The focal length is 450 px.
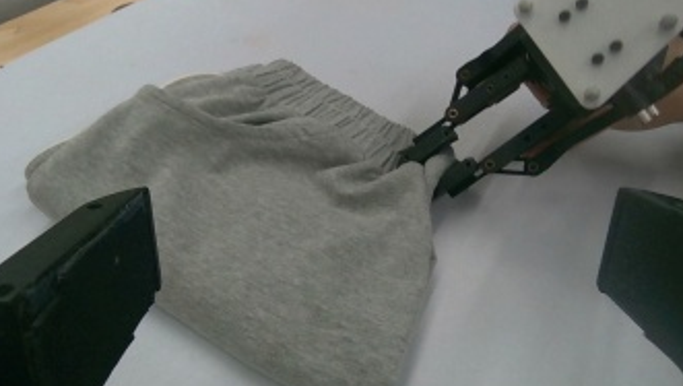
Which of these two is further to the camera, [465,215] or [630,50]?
[465,215]

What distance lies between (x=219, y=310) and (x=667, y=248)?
173 millimetres

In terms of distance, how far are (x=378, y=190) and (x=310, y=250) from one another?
5.2 centimetres

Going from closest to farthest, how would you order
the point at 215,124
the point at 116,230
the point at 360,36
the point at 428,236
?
the point at 116,230 → the point at 428,236 → the point at 215,124 → the point at 360,36

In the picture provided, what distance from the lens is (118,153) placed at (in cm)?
24.7

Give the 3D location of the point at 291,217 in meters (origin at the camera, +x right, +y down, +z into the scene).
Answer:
(-0.026, 0.013, 0.237)

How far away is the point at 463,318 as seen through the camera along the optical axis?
0.235 metres

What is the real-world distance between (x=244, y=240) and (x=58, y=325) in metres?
0.166

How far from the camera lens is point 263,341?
7.76 inches

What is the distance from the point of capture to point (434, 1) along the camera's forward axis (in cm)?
47.6

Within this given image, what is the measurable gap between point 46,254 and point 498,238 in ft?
0.824

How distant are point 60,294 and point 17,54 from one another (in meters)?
0.447

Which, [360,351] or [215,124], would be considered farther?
[215,124]

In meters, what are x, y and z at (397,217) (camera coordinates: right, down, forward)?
(0.030, 0.013, 0.240)

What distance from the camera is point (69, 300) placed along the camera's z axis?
63 mm

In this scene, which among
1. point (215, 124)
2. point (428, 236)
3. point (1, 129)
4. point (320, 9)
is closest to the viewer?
point (428, 236)

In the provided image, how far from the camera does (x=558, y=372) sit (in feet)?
0.719

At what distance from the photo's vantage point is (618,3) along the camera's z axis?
0.177 m

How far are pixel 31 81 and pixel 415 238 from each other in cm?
31.9

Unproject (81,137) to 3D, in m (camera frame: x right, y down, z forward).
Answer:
(-0.147, -0.032, 0.249)

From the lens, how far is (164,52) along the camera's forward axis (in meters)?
0.380

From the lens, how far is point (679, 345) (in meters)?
0.077

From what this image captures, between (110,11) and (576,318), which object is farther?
(110,11)
